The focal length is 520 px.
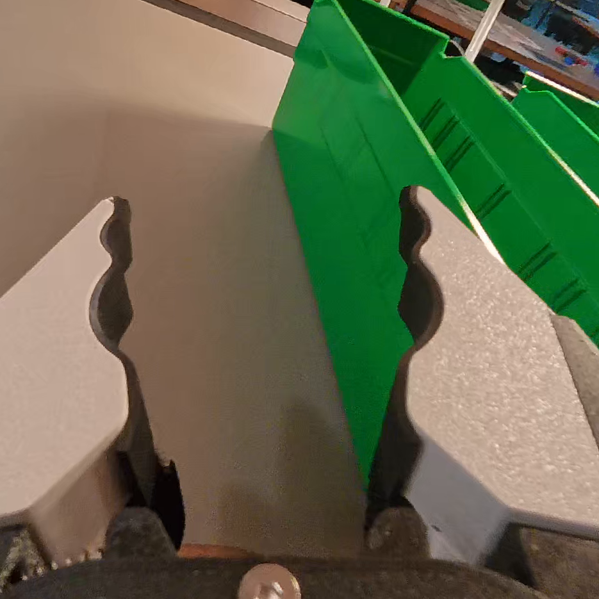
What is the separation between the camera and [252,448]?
19.5 cm

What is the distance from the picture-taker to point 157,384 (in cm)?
19.4

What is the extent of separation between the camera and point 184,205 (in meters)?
0.27

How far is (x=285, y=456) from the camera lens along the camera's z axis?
0.20m

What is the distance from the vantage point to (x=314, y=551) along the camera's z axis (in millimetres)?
183

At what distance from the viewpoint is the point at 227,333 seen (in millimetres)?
225

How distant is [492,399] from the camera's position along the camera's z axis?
0.260ft

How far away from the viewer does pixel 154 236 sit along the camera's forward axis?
241 mm

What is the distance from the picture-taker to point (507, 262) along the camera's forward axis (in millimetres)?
270

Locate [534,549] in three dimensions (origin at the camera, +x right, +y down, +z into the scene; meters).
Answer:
(0.026, 0.027, 0.063)
